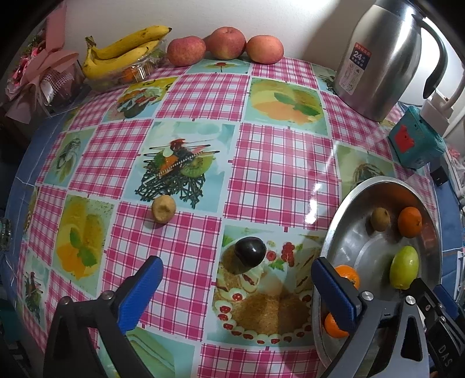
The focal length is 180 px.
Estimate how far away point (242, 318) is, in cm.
13.7
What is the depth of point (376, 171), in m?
0.187
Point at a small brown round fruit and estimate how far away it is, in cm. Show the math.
Position in the image: (163, 205)
Edge pixels: (159, 196), (168, 221)
Size in pixels = √((168 - 159)² + (221 - 196)²) = 27 px
Actual size ≈ 2.4 cm
Depth = focal length × actual size / size in pixels = 180 × 2.4 / 27 = 16.0 cm
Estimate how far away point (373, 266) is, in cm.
14.8
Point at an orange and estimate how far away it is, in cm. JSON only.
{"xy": [344, 271], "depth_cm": 12.7}
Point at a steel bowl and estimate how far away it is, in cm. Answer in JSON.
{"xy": [352, 243], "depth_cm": 15.7}
